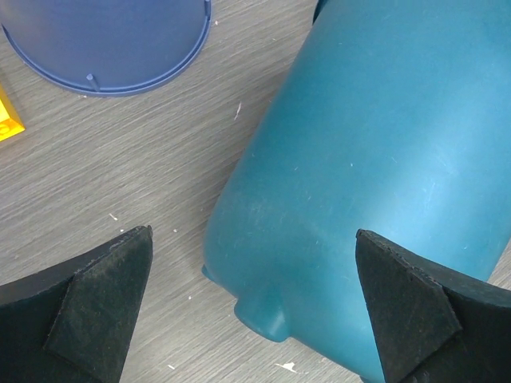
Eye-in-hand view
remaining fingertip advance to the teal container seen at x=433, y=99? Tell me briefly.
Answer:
Approx. 3.3 inches.
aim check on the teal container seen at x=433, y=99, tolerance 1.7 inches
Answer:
Nope
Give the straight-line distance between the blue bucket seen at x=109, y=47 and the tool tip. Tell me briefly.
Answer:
About 11.0 inches from the blue bucket seen at x=109, y=47.
